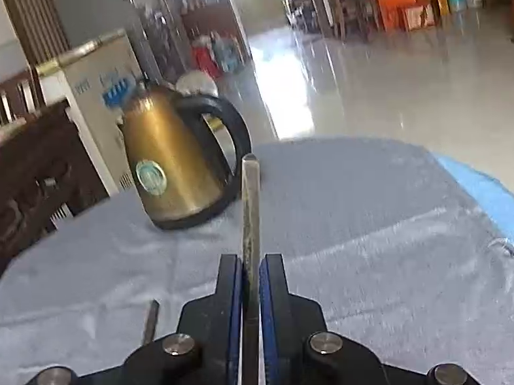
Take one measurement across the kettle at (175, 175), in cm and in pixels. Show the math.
True size ~ 21.9 cm
Endpoints: (163, 229), (195, 94)
Size in the image = sqrt((195 - 163)**2 + (229 - 94)**2) = 139 px
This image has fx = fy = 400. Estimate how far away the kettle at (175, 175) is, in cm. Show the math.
Depth = focal length * true size / size in the image = 400 * 21.9 / 139 = 63.0 cm
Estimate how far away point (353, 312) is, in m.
0.380
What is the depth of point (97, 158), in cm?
188.2
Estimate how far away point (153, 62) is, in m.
2.983
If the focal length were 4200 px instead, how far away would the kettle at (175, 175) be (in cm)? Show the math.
Depth = focal length * true size / size in the image = 4200 * 21.9 / 139 = 661.7 cm
